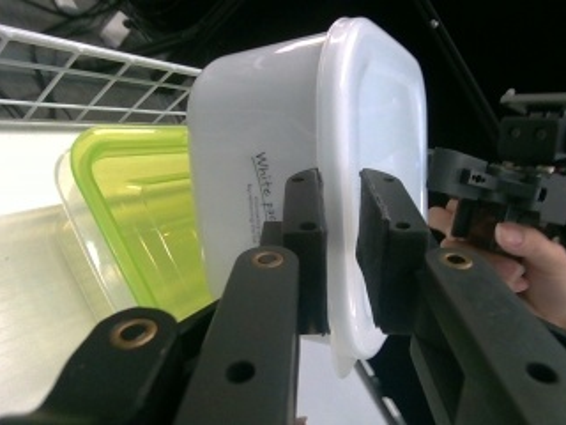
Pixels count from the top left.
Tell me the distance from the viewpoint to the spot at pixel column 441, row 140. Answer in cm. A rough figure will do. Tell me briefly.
That's 116 centimeters.
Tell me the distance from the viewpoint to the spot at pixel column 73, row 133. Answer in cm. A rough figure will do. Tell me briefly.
That's 21 centimeters.
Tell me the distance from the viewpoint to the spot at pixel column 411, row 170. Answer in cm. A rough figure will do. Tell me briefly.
That's 19 centimeters.
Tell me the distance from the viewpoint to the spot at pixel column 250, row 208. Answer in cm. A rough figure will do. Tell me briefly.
That's 16 centimeters.
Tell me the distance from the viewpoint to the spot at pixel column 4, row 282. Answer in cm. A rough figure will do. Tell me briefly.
That's 15 centimeters.
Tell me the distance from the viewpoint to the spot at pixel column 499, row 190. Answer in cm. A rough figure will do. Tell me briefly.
That's 21 centimeters.
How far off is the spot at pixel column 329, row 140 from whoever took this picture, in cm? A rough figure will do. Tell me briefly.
Close to 11 centimeters.
